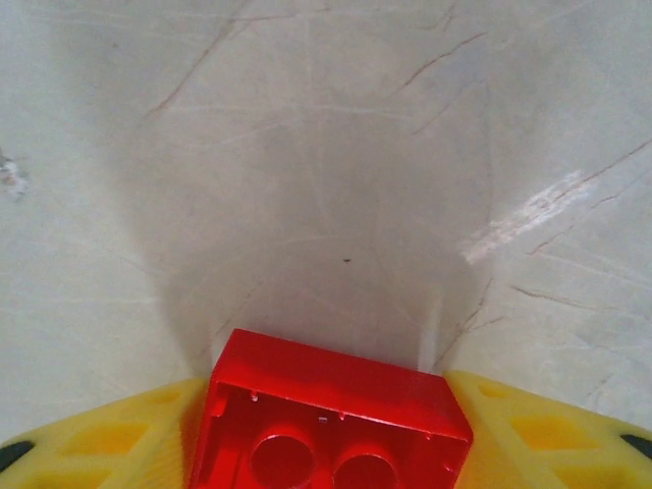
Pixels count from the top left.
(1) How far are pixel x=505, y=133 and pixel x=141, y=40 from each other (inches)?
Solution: 2.9 in
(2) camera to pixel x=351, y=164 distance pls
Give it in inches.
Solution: 3.2 in
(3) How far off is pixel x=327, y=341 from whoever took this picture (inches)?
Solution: 3.6 in
